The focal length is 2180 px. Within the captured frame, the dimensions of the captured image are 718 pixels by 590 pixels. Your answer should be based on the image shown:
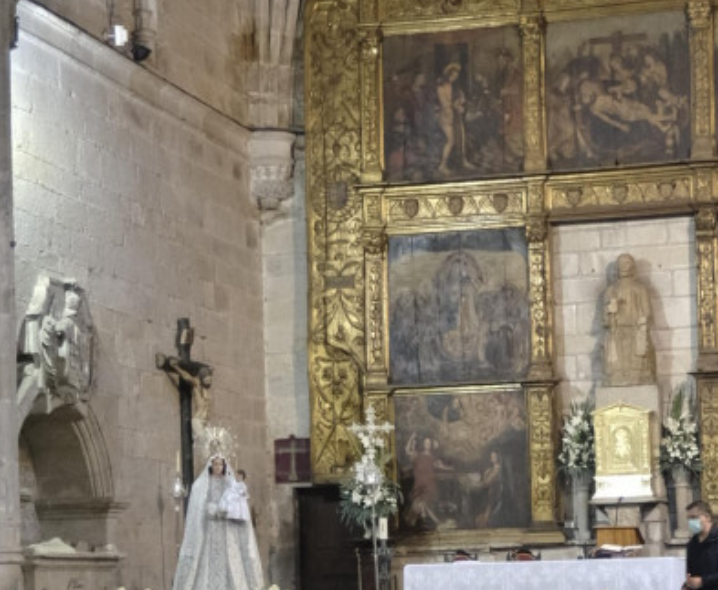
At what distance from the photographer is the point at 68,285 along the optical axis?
20.2 m

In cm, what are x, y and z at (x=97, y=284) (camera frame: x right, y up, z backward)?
(-254, 11, -2128)

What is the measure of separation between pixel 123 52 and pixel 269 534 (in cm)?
620

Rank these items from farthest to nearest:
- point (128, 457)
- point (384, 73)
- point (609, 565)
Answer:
point (384, 73) → point (128, 457) → point (609, 565)

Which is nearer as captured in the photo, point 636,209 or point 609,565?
point 609,565

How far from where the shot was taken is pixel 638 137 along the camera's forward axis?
24.8 m

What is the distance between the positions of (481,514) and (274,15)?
6.42 meters

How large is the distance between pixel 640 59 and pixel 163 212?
19.1ft

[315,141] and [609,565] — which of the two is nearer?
[609,565]

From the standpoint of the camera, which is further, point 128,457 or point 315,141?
point 315,141

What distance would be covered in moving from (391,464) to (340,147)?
3.83m

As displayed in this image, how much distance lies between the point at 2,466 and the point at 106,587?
341 cm

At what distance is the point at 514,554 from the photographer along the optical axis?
22124mm

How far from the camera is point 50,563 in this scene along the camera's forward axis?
19465 mm

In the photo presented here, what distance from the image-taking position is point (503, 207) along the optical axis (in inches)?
986

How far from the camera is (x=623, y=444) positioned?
78.0 feet

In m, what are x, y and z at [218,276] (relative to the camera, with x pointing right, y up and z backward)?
(-1.59, 0.21, -24.70)

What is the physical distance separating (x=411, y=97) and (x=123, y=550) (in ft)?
23.1

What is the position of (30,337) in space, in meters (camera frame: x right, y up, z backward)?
(-2.91, -0.37, -19.39)

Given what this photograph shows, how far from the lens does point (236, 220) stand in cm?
2557

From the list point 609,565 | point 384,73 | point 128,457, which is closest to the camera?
point 609,565

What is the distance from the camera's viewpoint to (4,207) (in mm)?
18155

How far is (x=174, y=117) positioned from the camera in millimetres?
23733
